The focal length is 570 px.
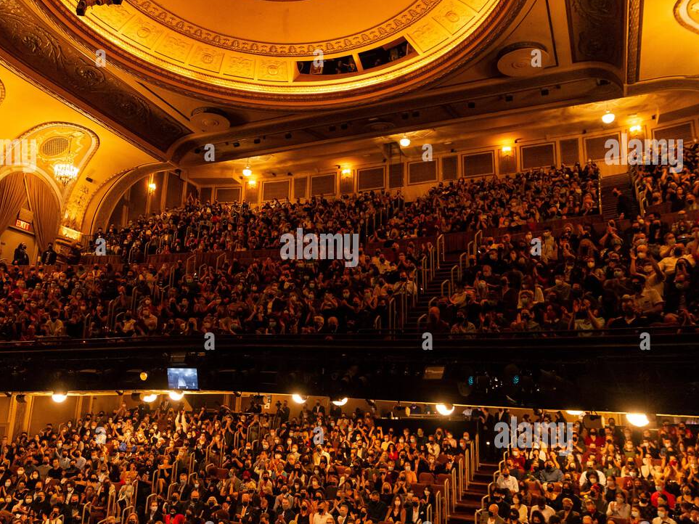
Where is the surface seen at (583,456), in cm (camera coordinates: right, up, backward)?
(333, -279, -825)

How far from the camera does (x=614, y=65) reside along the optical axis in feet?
42.5

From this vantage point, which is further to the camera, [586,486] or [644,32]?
[644,32]

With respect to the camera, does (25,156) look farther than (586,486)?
Yes

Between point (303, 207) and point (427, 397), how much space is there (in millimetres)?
9274

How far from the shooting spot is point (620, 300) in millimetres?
6905

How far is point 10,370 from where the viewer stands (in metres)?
9.26

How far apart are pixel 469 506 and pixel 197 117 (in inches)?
481

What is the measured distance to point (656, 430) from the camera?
29.0ft

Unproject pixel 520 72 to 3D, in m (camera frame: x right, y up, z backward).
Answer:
(3.90, 4.35, -13.50)

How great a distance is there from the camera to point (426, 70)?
13.8 meters

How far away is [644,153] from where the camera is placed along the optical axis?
15119 mm

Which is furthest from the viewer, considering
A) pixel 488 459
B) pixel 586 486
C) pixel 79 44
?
pixel 79 44

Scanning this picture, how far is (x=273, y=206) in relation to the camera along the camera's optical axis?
17.5 m

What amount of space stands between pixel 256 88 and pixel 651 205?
9787mm

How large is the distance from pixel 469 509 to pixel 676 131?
11835 mm

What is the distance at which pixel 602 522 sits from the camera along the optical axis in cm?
645

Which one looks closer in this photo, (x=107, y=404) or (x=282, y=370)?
(x=282, y=370)

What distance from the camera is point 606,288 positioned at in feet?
23.3

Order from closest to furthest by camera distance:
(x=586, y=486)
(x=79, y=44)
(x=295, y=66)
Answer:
(x=586, y=486) < (x=79, y=44) < (x=295, y=66)

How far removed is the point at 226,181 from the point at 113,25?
7.40 meters

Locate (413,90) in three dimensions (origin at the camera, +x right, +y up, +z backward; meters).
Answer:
(1.56, 4.25, -14.41)

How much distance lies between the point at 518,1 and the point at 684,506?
897 cm
